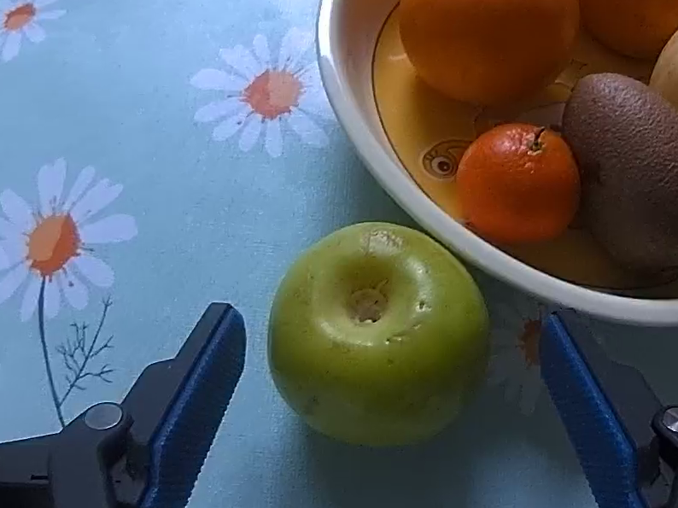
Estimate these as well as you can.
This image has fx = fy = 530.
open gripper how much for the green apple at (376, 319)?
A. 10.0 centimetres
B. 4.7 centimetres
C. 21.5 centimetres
B.
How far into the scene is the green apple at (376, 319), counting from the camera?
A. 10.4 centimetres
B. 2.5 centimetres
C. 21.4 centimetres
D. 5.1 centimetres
A.
